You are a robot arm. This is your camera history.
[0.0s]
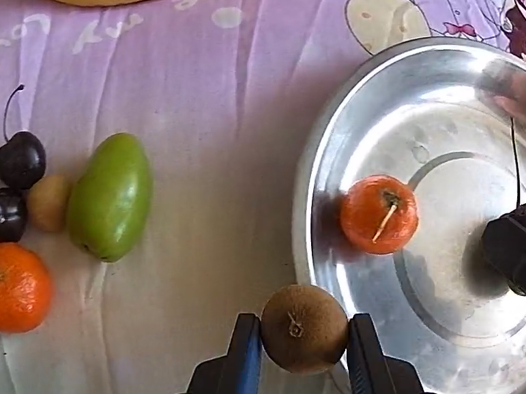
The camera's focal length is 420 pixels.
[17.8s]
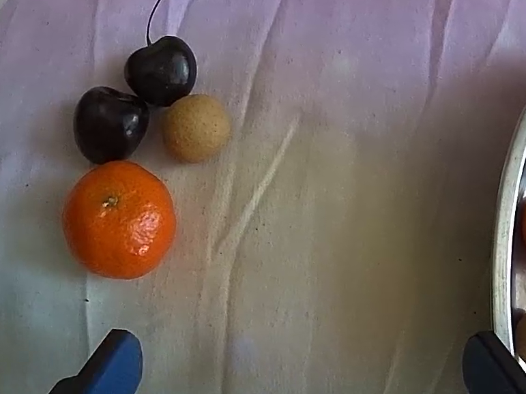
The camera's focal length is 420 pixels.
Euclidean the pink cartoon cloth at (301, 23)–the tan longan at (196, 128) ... 0.073 m
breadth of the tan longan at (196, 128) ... 0.026 m
